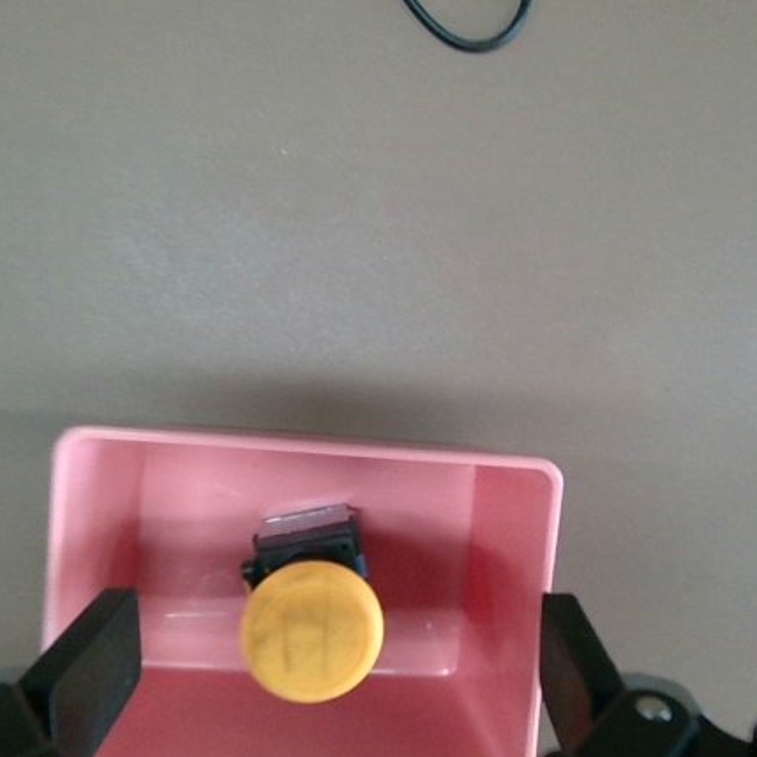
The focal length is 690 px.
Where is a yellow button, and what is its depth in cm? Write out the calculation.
Position in the image: (313, 614)
Endpoints: (240, 631), (383, 631)
Size in the image = 383 - 240 = 143 px
True size ≈ 3.9 cm
Distance = focal length · true size / size in the image = 690 · 3.9 / 143 = 18.8 cm
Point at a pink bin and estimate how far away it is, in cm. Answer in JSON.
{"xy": [157, 512], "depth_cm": 25.5}
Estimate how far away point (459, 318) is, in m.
0.266
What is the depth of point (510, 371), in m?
0.270
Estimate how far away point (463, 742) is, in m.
0.236
